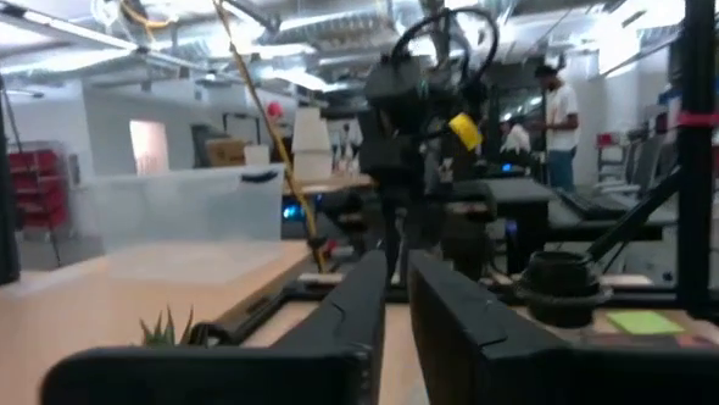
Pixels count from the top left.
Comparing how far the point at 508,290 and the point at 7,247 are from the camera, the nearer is the point at 508,290.
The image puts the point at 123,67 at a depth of 4488 mm.
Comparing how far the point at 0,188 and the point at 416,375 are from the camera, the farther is the point at 0,188.
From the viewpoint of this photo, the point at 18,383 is 531 mm away.
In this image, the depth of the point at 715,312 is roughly 583 mm.
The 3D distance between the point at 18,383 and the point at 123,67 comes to 4887 mm.
